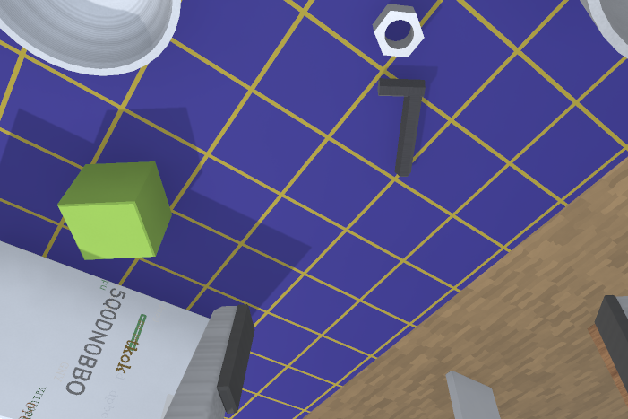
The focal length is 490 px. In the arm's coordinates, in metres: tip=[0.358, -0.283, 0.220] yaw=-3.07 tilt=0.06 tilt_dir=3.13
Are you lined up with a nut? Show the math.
Nut: pixel (405, 43)
Going straight down, the gripper lands at: (370, 44)
Error right in the image ≈ 0.015 m
Error up in the image ≈ 0.001 m
Image right, in the arm's axes = (cos(yaw), sin(yaw)) = (cos(-3.07), sin(-3.07)) = (-0.997, -0.072)
Image up, in the arm's axes = (-sin(yaw), cos(yaw)) = (0.072, -0.997)
Move = error right × image right + error up × image up = 0.015 × (-0.997, -0.072) + 0.001 × (0.072, -0.997) = (-0.015, -0.002) m
New position = tip + move = (0.358, -0.283) + (-0.015, -0.002) = (0.343, -0.285) m
Distance to move = √((-0.015)² + (-0.002)²) = 0.015 m
Lined up (within 0.02 m)? 0.015 < 0.02, so yes
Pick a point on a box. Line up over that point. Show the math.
Box: pixel (76, 343)
Going straight down, the gripper lands at: (370, 44)
Error right in the image ≈ -0.168 m
Error up in the image ≈ -0.139 m
Image right, in the arm's axes = (cos(yaw), sin(yaw)) = (cos(-3.07), sin(-3.07)) = (-0.997, -0.072)
Image up, in the arm's axes = (-sin(yaw), cos(yaw)) = (0.072, -0.997)
Move = error right × image right + error up × image up = -0.168 × (-0.997, -0.072) + (-0.139) × (0.072, -0.997) = (0.157, 0.151) m
New position = tip + move = (0.358, -0.283) + (0.157, 0.151) = (0.515, -0.132) m
Distance to move = √(0.157² + 0.151²) = 0.218 m
Lined up before moving (within 0.02 m)? 0.218 ≥ 0.02, so no
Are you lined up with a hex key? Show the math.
Hex key: pixel (408, 117)
Going straight down, the gripper lands at: (370, 44)
Error right in the image ≈ 0.017 m
Error up in the image ≈ -0.034 m
Image right, in the arm's axes = (cos(yaw), sin(yaw)) = (cos(-3.07), sin(-3.07)) = (-0.997, -0.072)
Image up, in the arm's axes = (-sin(yaw), cos(yaw)) = (0.072, -0.997)
Move = error right × image right + error up × image up = 0.017 × (-0.997, -0.072) + (-0.034) × (0.072, -0.997) = (-0.019, 0.033) m
New position = tip + move = (0.358, -0.283) + (-0.019, 0.033) = (0.339, -0.250) m
Distance to move = √((-0.019)² + 0.033²) = 0.038 m
Lined up (within 0.02 m)? 0.038 ≥ 0.02, so no
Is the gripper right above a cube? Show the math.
Cube: pixel (116, 210)
Going straight down, the gripper lands at: (370, 44)
Error right in the image ≈ -0.124 m
Error up in the image ≈ -0.059 m
Image right, in the arm's axes = (cos(yaw), sin(yaw)) = (cos(-3.07), sin(-3.07)) = (-0.997, -0.072)
Image up, in the arm's axes = (-sin(yaw), cos(yaw)) = (0.072, -0.997)
Move = error right × image right + error up × image up = -0.124 × (-0.997, -0.072) + (-0.059) × (0.072, -0.997) = (0.119, 0.068) m
New position = tip + move = (0.358, -0.283) + (0.119, 0.068) = (0.477, -0.215) m
Distance to move = √(0.119² + 0.068²) = 0.137 m
Lined up (within 0.02 m)? 0.137 ≥ 0.02, so no
